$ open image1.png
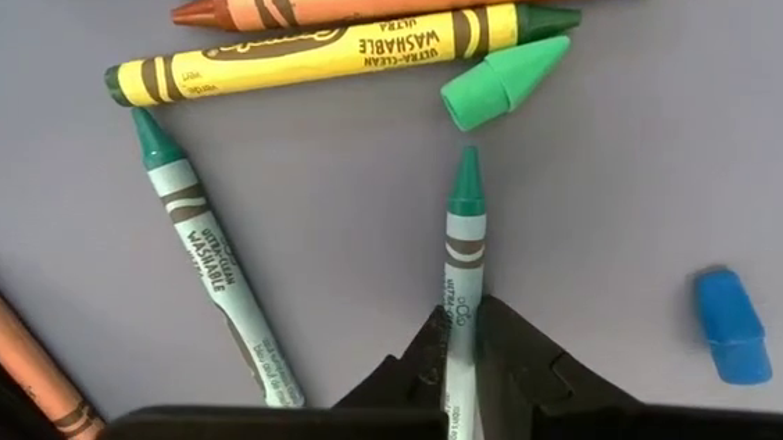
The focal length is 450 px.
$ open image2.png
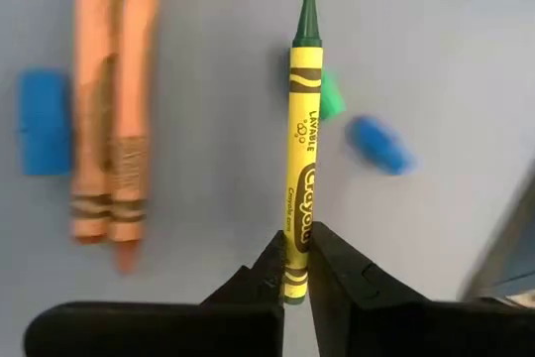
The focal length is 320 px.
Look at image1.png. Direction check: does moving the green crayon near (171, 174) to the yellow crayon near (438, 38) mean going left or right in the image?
right

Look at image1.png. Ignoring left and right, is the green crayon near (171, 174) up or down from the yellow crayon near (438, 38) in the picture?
down

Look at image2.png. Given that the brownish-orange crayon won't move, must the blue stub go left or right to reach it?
right

